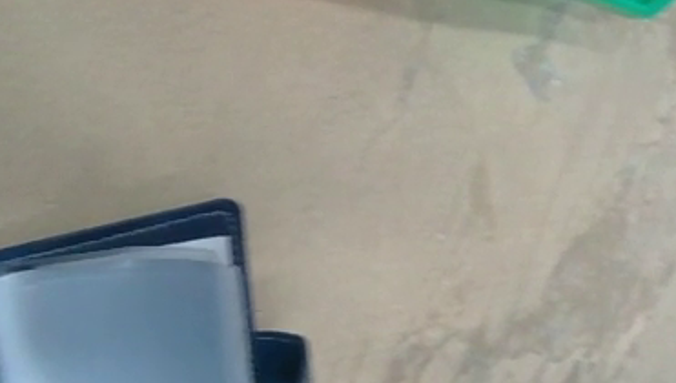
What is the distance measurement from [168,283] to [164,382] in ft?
0.081

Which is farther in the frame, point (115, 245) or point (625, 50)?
point (625, 50)

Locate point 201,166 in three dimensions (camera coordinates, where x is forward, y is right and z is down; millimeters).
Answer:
(222, -39, -6)

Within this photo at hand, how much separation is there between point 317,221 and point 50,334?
0.331 ft

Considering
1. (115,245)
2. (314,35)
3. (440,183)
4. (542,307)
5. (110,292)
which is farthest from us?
(542,307)

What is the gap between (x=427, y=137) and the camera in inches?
11.51

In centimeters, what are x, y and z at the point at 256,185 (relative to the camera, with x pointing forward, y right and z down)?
(23.8, -2.5, -0.1)

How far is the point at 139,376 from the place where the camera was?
0.608 feet

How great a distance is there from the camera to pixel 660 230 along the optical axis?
0.456 m

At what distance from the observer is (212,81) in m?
0.222

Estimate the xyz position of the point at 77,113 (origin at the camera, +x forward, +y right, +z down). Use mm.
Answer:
(194, -64, -19)

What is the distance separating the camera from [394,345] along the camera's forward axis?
0.295 m

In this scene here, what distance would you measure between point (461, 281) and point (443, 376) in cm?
4.0

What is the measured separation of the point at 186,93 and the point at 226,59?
0.016 metres

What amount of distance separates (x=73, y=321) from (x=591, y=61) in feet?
0.903

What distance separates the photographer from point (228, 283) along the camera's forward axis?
0.182 metres

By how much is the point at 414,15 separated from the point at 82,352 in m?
0.163

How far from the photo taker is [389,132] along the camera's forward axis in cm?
27.8

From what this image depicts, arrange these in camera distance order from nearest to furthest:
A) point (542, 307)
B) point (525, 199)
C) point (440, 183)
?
point (440, 183) < point (525, 199) < point (542, 307)

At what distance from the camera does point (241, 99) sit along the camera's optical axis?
22.9 centimetres

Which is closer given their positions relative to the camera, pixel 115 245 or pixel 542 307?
pixel 115 245

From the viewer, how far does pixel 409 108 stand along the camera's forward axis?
0.283 metres
